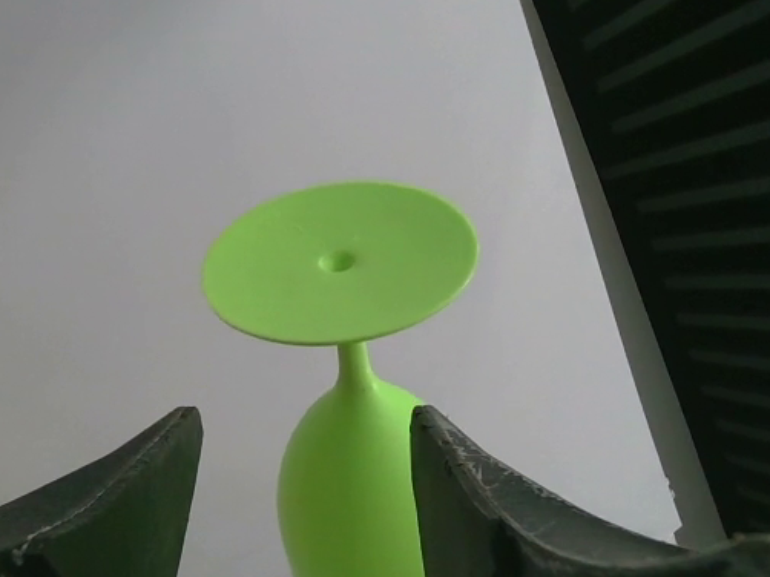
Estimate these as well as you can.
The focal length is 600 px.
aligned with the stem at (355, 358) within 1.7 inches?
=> yep
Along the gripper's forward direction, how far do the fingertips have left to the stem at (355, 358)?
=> Still 38 millimetres.
